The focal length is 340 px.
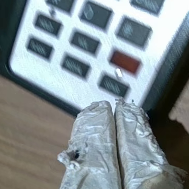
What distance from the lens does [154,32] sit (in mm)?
150

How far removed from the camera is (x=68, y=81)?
0.17m

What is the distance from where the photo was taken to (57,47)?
0.17m

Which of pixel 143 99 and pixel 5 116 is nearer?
pixel 143 99

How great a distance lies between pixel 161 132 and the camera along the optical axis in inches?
7.18

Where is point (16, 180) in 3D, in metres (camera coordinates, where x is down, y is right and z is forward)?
(0.055, -0.050, 0.209)

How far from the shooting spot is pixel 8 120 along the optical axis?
0.21 m

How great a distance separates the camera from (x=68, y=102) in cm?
16.6

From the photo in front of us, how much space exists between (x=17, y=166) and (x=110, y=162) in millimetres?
134

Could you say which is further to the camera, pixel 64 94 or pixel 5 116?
pixel 5 116

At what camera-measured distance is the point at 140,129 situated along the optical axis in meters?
0.10

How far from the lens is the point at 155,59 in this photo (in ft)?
0.50

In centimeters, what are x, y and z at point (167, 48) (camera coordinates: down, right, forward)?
(-1.9, 3.1, 14.9)

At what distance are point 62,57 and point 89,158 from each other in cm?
8.4

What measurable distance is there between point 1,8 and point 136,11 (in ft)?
0.25

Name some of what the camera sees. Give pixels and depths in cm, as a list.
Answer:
- red key (124, 62): 15.5 cm

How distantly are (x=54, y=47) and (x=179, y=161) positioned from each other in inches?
3.45
